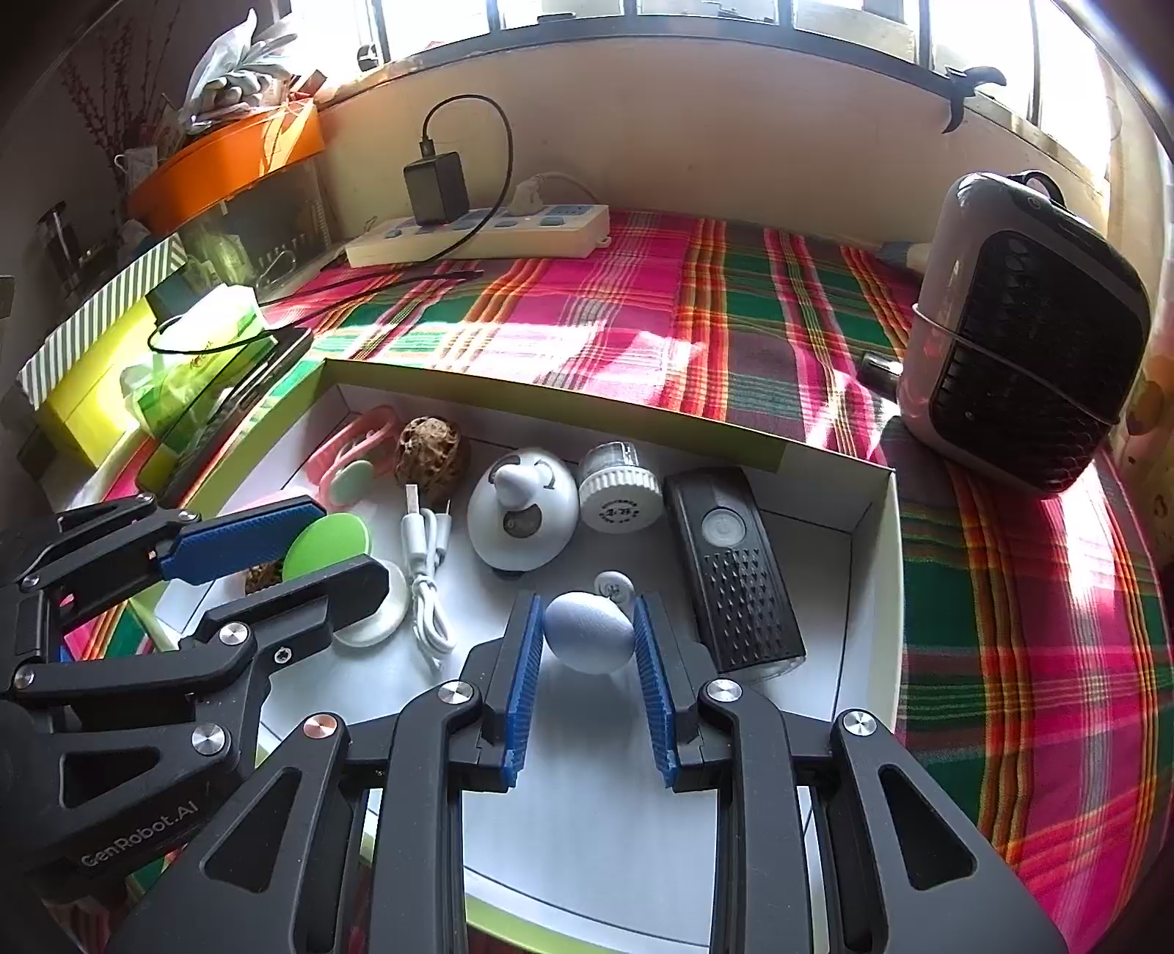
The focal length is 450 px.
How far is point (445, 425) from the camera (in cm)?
15.7
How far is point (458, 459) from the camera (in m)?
0.16
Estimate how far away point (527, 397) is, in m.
0.15
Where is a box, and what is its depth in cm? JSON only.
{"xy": [845, 588], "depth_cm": 12.9}
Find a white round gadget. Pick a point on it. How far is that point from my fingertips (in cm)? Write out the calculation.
Where the fingertips would meet: at (587, 616), depth ≈ 12.9 cm
White round gadget: at (621, 498), depth ≈ 13.5 cm
Ahead = object depth - fingertip depth = 13.5 - 12.9 = 0.6 cm
Right of the fingertips ≈ 1.0 cm
Down from the fingertips ≈ -3.5 cm
Distance = √(ahead² + right² + down²) = √(0.6² + 1.0² + (-3.5)²) = 3.7 cm
